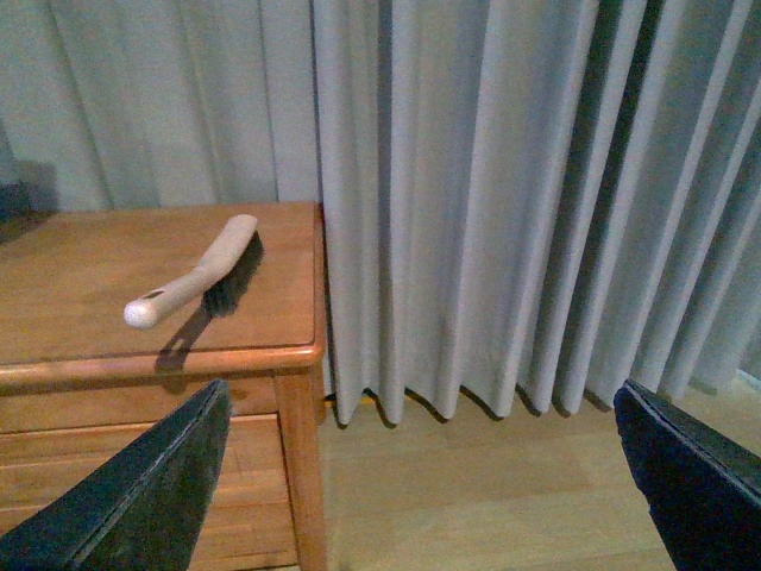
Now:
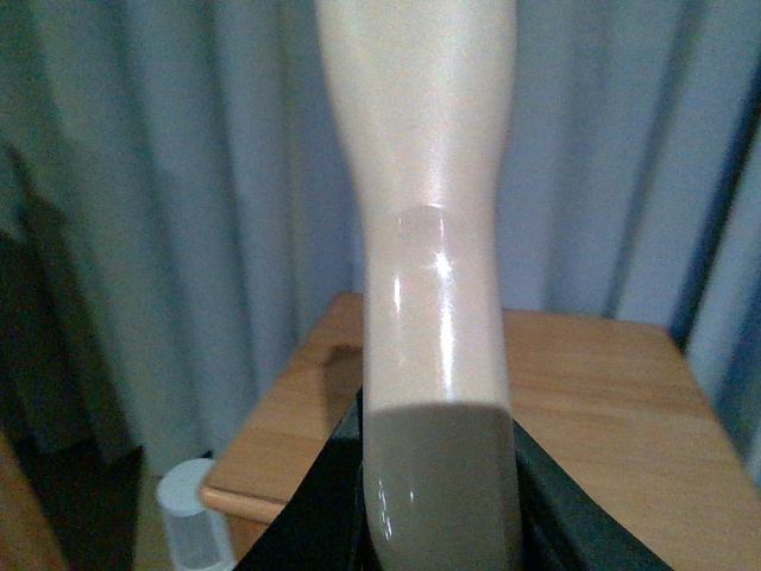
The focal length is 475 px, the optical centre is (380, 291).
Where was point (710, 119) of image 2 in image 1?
out of view
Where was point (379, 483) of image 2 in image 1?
moved
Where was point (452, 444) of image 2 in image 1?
moved
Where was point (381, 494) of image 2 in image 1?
moved
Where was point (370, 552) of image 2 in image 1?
on the gripper
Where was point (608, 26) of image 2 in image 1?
out of view
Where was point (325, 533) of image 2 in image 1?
on the gripper
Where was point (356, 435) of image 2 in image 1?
on the gripper
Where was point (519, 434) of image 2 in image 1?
on the gripper
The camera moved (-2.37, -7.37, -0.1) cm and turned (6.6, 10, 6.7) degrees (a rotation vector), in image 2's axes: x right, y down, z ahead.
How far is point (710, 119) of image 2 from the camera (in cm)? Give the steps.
Same point in image 1: out of view, so can't triangulate
Depth by eye ~ 49.5 cm
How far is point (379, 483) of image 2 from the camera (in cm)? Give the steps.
Same point in image 1: it moved, so can't triangulate
Depth by eye ~ 7.0 cm
